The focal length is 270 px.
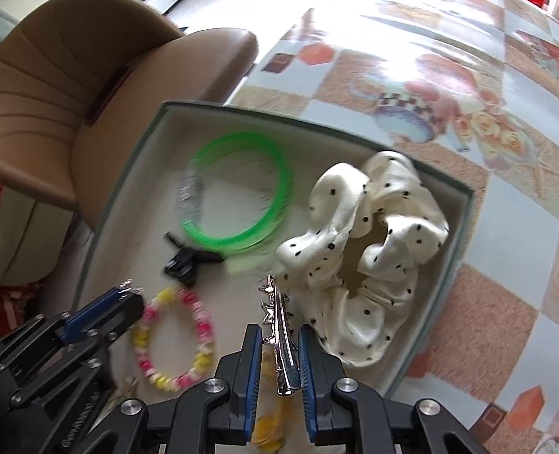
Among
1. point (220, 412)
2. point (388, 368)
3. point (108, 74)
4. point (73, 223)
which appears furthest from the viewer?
point (73, 223)

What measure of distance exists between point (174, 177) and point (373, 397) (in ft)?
0.623

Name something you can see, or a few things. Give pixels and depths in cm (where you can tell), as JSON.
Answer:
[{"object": "dotted white scrunchie", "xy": [365, 246]}, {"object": "spiked silver hair clip", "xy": [281, 331], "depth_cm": 12.2}, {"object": "tan leather chair", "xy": [63, 95]}, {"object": "shallow tray", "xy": [438, 274], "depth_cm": 10.7}, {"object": "patterned cloth", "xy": [507, 95]}, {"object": "green bangle", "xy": [241, 237]}]

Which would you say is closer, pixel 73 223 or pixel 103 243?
pixel 103 243

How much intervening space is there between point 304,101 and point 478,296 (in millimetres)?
171

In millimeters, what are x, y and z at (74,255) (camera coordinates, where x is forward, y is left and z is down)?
(1067, 1009, 100)

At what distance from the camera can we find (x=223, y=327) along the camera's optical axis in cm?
15.3

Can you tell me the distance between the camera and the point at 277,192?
0.539ft

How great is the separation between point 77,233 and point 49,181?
0.840m

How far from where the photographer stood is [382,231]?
115 mm

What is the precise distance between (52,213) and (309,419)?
1.276 metres

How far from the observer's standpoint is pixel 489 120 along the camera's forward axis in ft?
0.459

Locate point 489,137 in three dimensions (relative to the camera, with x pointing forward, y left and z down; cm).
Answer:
(13.8, -14.0, -6.7)

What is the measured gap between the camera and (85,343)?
0.109 metres

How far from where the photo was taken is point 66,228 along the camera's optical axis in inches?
37.73

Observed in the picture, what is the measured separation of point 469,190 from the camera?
105 mm

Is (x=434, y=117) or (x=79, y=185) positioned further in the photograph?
(x=79, y=185)

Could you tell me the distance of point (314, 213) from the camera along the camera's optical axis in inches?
4.63
